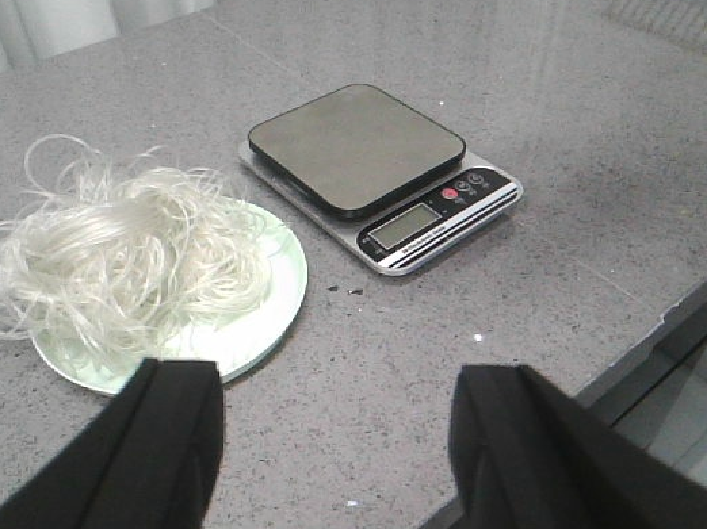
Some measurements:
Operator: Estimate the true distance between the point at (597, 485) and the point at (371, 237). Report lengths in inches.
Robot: roughly 15.4 in
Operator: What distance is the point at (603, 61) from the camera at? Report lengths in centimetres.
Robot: The point at (603, 61) sits about 68.9 cm away.
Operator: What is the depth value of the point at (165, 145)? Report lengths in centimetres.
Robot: 60.1 cm or so.
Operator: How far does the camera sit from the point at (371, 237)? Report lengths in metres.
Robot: I'd estimate 0.468 m.
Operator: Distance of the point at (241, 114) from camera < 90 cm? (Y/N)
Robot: Y
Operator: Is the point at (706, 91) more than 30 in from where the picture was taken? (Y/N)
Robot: N
